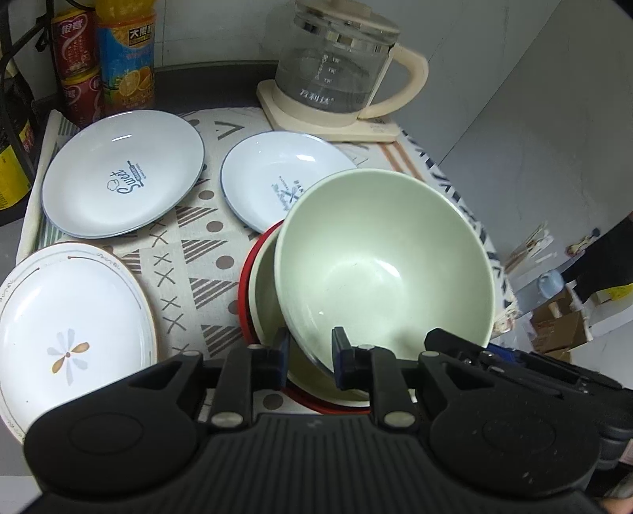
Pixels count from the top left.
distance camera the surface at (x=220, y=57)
39.0 cm
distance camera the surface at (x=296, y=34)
29.8 cm
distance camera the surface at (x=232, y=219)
30.9 cm
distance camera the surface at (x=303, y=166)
36.5 cm
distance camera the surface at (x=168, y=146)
31.2 cm
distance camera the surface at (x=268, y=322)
18.7 cm
